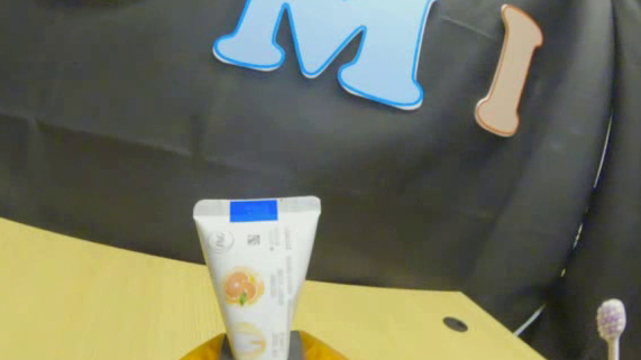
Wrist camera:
The z-distance from the camera to the surface at (188, 252) is 0.604 meters.
From the camera's viewpoint, the closer of the surface at (540, 153) and the surface at (240, 350) is the surface at (240, 350).
A straight line from the surface at (240, 350) to the surface at (230, 357) would be 0.009 meters long.
The surface at (230, 357) sits 0.105 meters from the camera.
As the crow flies, the surface at (259, 191) to the surface at (188, 252) is 0.184 meters.
